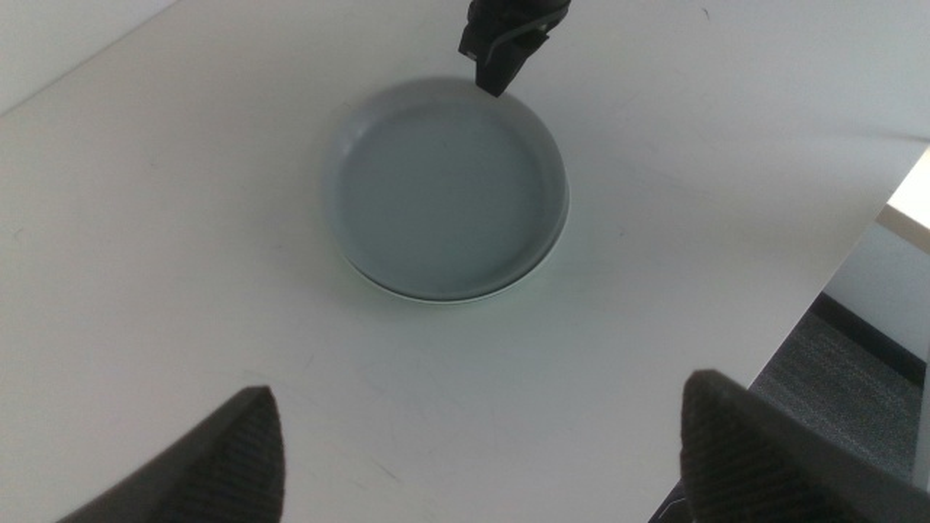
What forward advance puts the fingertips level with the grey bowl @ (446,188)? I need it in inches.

For the fingertips to be even with the grey bowl @ (446,188), the arm must advance 16.5 in.

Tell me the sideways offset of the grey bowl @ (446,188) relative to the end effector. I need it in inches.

The sideways correction needed to align the end effector with the grey bowl @ (446,188) is 0.7 in left.

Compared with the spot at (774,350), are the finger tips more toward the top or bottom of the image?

The finger tips are closer to the bottom edge than the spot at (774,350).

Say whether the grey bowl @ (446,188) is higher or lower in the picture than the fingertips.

The grey bowl @ (446,188) is higher in the picture.

